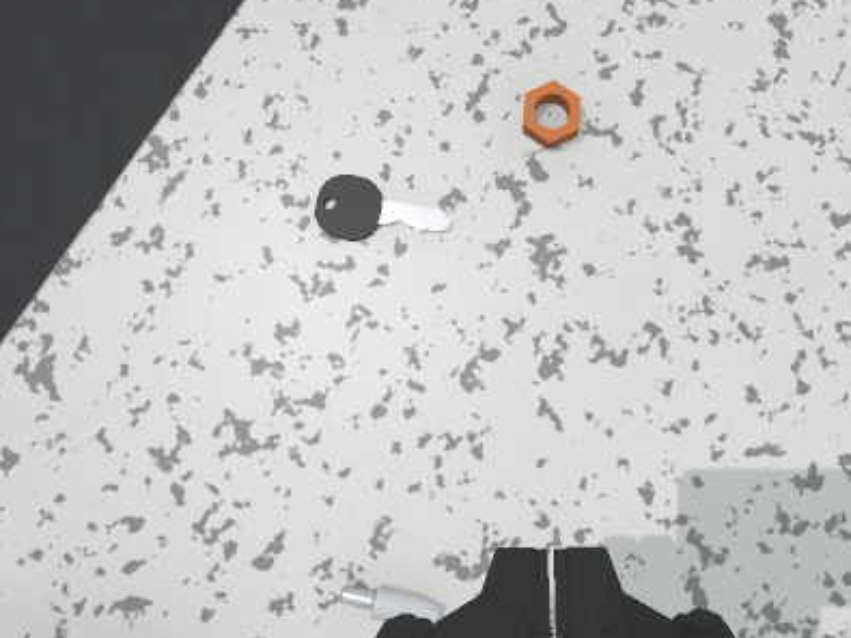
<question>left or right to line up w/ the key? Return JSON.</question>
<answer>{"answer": "left"}</answer>
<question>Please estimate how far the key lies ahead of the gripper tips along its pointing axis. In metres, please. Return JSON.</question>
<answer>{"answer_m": 0.15}</answer>
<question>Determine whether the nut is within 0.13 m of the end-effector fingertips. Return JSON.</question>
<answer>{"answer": false}</answer>
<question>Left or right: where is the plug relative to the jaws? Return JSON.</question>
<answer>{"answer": "left"}</answer>
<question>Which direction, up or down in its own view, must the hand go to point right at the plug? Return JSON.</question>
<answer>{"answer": "down"}</answer>
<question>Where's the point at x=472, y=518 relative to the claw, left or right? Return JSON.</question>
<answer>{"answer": "left"}</answer>
